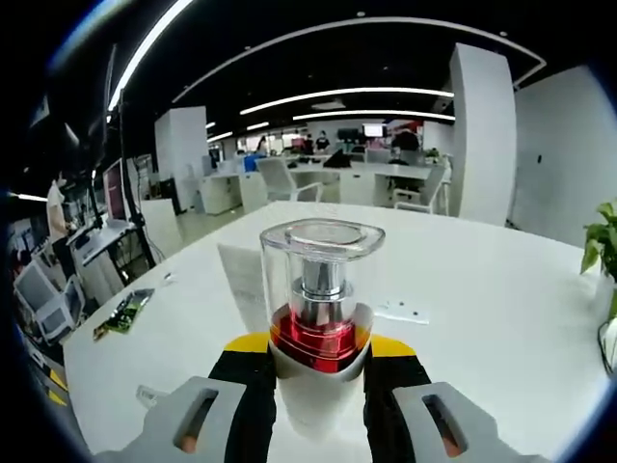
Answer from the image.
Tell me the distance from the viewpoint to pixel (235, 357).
About 7.3 cm from the camera.

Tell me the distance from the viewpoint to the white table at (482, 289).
About 33.7 cm from the camera.

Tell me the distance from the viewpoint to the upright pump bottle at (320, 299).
About 7.1 cm from the camera.

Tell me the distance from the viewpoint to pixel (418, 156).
About 319.6 cm from the camera.

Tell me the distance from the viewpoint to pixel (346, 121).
About 461.3 cm from the camera.

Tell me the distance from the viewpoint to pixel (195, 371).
About 21.6 cm from the camera.

